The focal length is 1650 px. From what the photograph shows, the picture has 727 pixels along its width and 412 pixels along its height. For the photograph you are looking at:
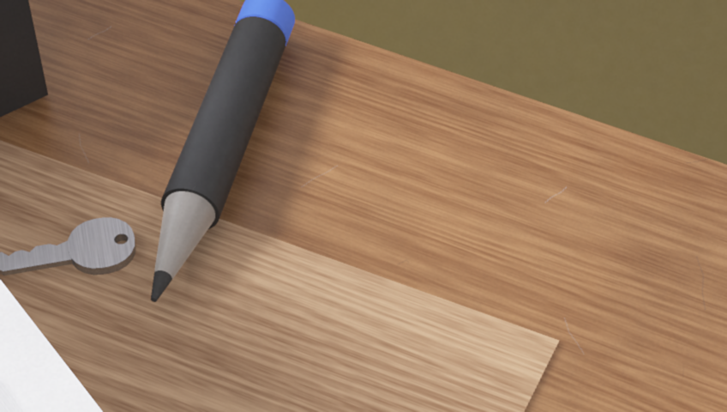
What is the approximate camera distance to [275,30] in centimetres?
50.9

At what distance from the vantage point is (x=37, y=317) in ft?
1.483

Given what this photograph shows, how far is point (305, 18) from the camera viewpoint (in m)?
1.502

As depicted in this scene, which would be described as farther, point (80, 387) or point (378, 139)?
point (378, 139)

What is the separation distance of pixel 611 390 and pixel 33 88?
0.654 ft

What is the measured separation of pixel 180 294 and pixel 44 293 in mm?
38

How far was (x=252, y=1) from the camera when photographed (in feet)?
1.692

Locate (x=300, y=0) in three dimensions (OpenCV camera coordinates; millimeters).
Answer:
(-58, -189, 1519)

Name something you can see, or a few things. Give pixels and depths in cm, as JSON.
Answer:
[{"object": "key", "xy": [80, 250], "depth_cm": 46.4}]

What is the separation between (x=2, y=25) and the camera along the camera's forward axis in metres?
0.482

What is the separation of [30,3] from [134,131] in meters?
0.072

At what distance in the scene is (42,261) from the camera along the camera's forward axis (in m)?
0.462

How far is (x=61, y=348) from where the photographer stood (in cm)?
44.5

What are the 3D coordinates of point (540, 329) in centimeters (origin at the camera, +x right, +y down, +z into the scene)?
(4.8, 3.3, 44.9)

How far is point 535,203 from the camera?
480mm

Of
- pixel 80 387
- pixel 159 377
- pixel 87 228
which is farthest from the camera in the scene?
pixel 87 228

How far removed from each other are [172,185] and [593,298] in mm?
122
